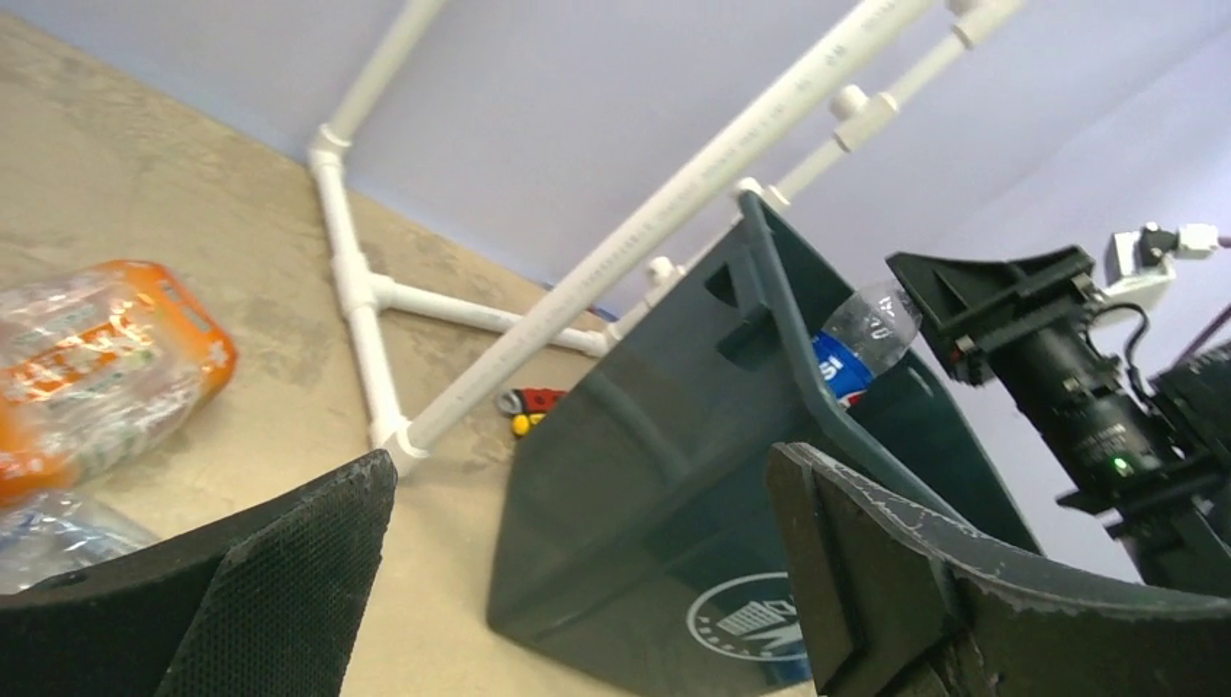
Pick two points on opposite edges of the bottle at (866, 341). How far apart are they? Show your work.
True span ≈ 5.9 cm
Opposite edges: (837, 310), (890, 366)
Apparent span = √((890 − 837)² + (366 − 310)²) = 77 px
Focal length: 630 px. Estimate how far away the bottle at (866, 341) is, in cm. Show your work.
Depth = focal length × true span / apparent span = 630 × 5.9 / 77 = 48.3 cm
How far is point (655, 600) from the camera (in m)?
0.442
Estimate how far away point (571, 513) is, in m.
0.473
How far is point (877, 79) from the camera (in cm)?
72.4
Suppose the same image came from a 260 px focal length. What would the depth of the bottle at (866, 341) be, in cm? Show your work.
Depth = focal length × true span / apparent span = 260 × 5.9 / 77 = 19.9 cm
